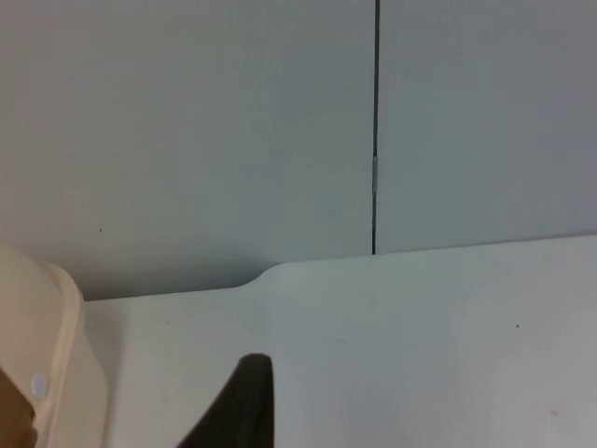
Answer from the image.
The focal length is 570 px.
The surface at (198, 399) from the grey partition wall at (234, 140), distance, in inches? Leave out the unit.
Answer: 9.9
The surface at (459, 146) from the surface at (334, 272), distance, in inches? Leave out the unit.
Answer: 7.9
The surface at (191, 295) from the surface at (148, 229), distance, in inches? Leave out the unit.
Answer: 3.7
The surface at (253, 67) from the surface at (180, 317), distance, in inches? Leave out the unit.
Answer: 11.6
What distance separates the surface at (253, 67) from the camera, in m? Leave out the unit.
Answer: 0.459
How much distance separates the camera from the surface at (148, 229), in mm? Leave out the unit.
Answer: 605
